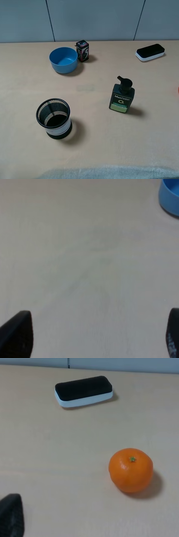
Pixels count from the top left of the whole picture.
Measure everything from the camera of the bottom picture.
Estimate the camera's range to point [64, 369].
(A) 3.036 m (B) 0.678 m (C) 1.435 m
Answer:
(B)
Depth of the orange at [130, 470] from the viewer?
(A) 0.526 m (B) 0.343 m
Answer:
(B)
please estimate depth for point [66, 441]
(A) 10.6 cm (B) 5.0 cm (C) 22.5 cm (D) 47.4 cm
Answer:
(D)
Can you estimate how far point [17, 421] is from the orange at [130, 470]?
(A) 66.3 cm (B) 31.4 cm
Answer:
(B)
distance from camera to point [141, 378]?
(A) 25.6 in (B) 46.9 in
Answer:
(A)
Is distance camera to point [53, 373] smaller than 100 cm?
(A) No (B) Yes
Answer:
(B)
